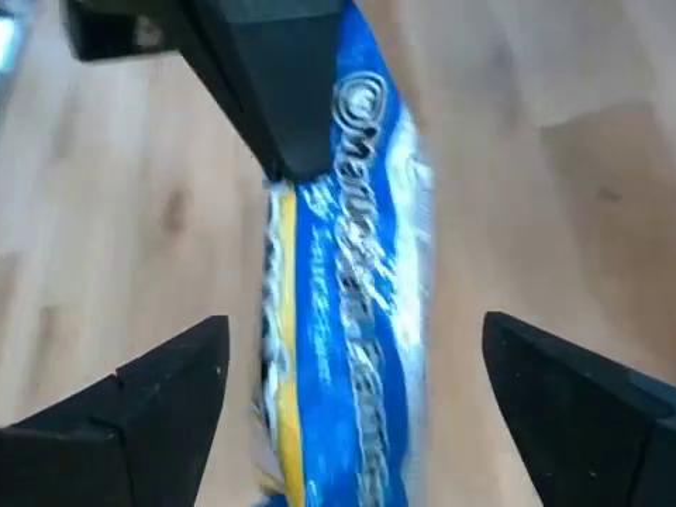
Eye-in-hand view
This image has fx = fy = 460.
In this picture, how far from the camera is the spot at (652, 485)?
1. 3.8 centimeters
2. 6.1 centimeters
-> 2
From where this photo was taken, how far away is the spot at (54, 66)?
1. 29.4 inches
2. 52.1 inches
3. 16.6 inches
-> 3
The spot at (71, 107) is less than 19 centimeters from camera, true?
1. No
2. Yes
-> 1
